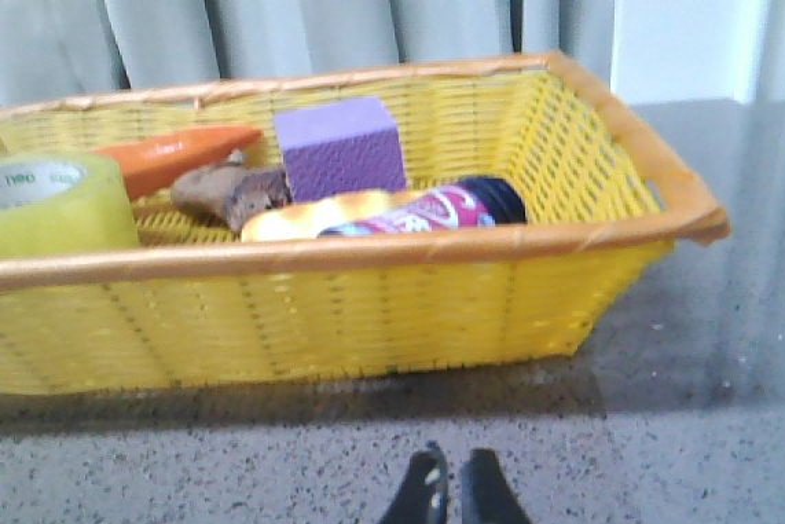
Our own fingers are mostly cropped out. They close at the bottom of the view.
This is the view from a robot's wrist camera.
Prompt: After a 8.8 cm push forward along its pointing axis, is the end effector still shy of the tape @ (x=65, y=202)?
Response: Yes

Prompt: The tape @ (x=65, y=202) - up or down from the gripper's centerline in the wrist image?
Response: Up

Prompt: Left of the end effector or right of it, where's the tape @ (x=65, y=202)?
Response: Left

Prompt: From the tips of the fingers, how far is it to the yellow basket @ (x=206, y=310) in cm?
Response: 12.8 cm

